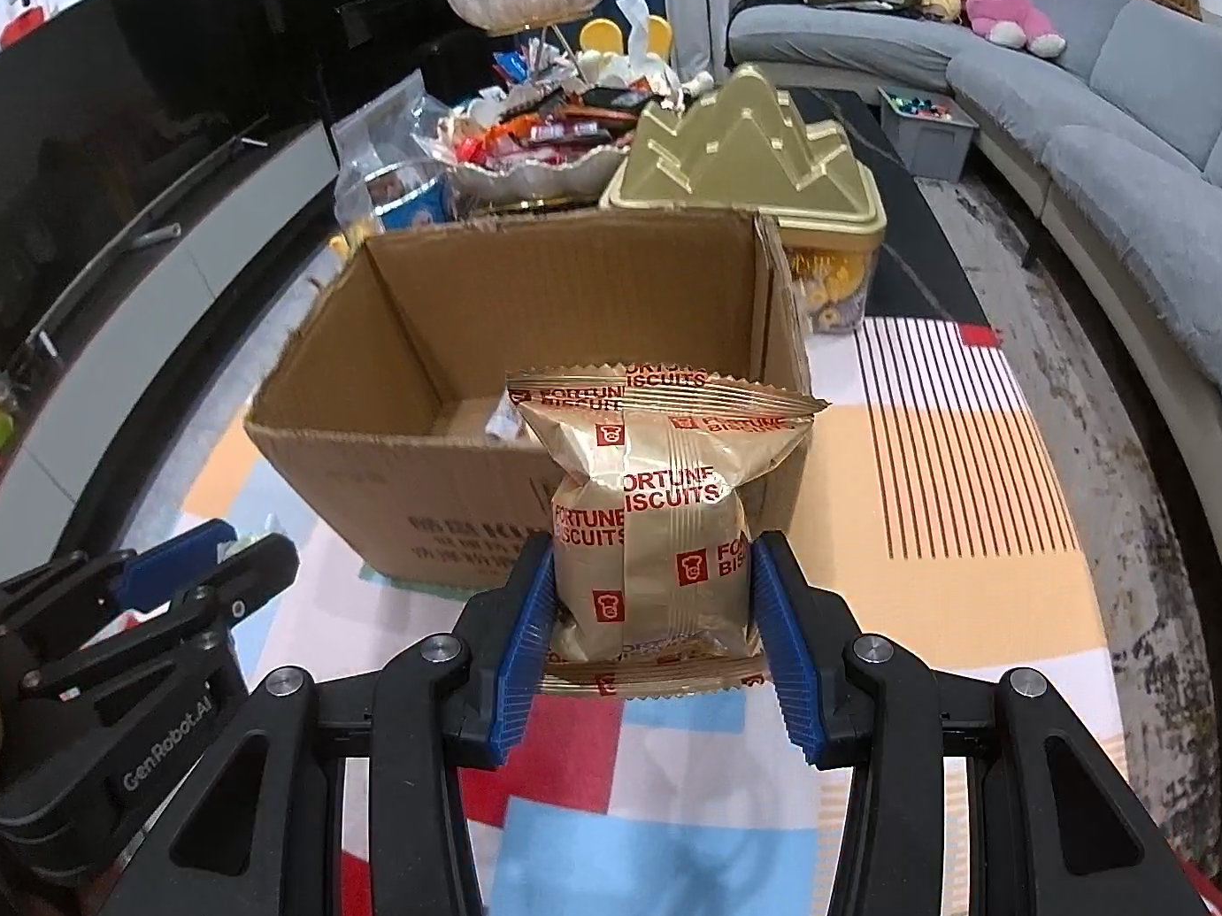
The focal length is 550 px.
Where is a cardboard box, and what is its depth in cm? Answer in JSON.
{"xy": [379, 397], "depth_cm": 30.4}
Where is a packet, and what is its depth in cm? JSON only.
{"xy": [654, 450], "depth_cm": 9.9}
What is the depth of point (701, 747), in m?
0.228
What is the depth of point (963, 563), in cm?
27.9
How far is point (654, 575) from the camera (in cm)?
9.5
